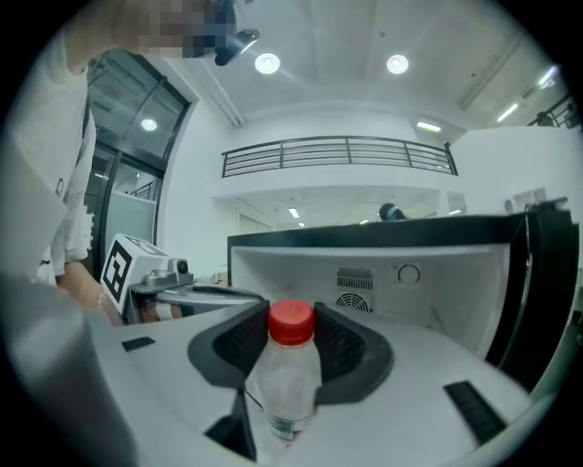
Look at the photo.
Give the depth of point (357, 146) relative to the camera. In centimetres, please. The depth is 271.3 centimetres.
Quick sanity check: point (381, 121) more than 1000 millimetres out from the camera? yes
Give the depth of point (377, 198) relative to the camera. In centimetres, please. The depth is 360.9 centimetres.
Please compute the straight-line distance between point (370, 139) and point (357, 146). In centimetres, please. Around 41.2 centimetres, point to point.
